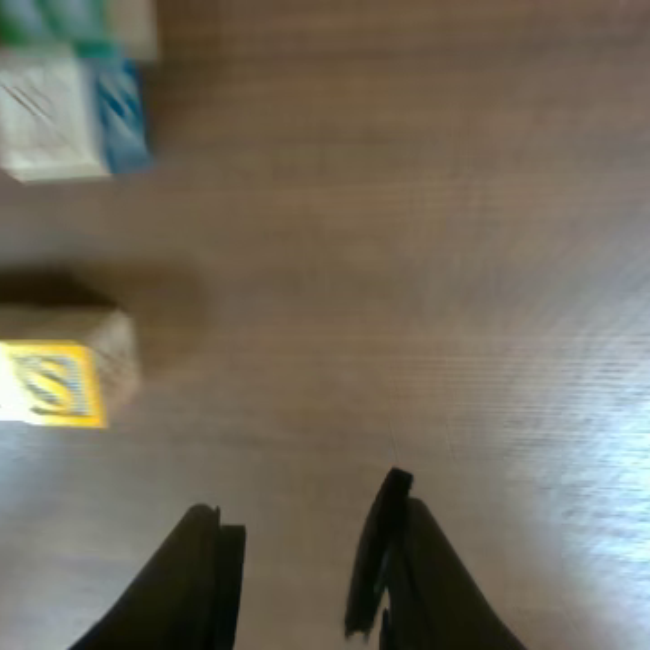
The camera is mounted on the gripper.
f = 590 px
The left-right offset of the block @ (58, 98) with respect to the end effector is 5.9cm left.
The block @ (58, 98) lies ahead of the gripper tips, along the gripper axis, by 10.2cm.
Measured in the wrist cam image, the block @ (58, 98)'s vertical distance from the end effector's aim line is 6.1cm up.
